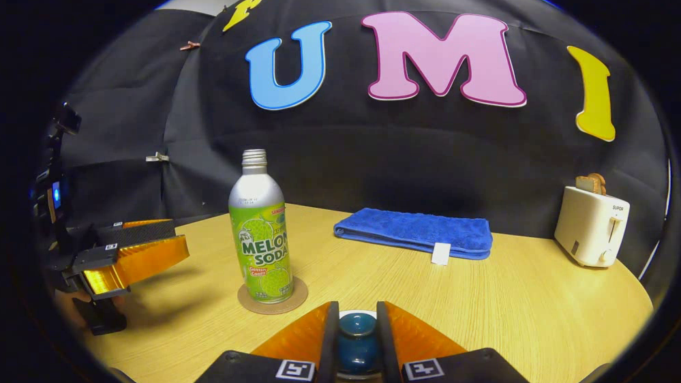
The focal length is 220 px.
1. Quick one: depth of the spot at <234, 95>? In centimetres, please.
67.3 centimetres
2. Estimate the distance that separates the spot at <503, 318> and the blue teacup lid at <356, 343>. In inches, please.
8.3 inches
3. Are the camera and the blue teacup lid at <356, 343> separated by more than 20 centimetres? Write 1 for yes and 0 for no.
0
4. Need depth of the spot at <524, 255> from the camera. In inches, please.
12.0 inches
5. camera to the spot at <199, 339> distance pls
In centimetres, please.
14.0 centimetres
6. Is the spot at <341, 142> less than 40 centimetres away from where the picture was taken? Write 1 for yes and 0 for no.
0
